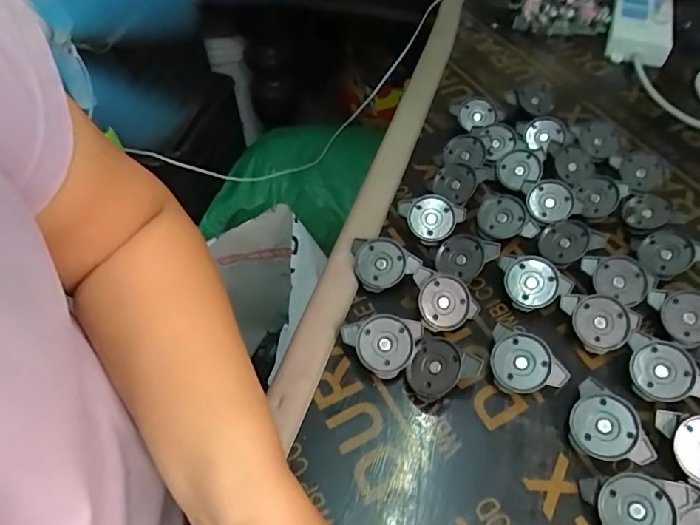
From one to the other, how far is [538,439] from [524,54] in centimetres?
53.9

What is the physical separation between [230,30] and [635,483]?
1.31 meters

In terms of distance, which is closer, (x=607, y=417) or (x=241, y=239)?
(x=607, y=417)

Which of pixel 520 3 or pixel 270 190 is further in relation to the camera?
pixel 270 190

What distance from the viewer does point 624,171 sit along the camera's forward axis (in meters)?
0.47

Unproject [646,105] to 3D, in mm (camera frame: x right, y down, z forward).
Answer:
(350, -185, 551)

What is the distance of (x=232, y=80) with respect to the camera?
138.6 cm

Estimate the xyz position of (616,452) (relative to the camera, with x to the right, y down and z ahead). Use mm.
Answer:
(176, 125, 309)

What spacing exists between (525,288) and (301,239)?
0.993 ft

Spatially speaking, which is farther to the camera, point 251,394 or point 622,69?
point 622,69

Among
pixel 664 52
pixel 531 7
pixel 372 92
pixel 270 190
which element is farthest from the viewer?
pixel 372 92

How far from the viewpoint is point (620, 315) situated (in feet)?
1.20

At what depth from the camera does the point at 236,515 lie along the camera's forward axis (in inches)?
9.07

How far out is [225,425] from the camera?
0.26 metres

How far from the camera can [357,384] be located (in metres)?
0.36

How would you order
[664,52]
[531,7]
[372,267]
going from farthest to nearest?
[531,7] > [664,52] > [372,267]

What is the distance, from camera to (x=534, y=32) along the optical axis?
0.67 meters

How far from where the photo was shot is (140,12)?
37.74 inches

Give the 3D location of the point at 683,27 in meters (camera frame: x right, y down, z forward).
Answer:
(0.479, -0.337, 0.668)

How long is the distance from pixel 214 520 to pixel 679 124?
59.6 cm

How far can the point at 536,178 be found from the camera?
1.496 ft

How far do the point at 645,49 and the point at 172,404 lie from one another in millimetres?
666

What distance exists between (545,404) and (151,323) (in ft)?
0.90
